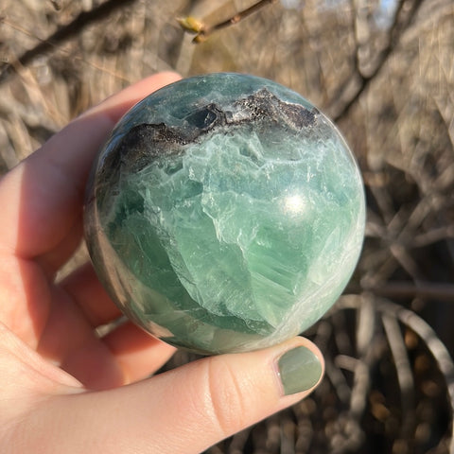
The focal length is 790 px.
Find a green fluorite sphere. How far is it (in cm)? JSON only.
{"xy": [225, 214], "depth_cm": 19.2}
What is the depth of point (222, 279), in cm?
19.6
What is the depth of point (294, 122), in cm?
20.3
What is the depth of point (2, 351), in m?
0.208
